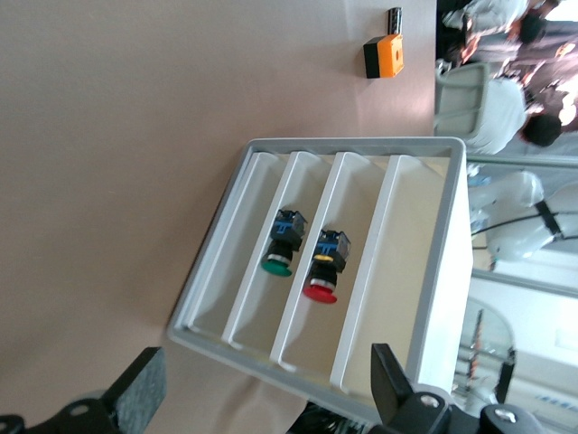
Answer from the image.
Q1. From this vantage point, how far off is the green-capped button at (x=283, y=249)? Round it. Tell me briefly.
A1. Roughly 41cm from the viewpoint.

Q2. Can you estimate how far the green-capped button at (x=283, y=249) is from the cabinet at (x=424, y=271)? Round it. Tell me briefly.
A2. It's about 16cm.

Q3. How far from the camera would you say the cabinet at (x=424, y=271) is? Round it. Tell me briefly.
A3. The camera is 32cm from the cabinet at (x=424, y=271).

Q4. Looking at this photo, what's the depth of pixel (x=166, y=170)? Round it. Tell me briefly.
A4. Around 39cm.

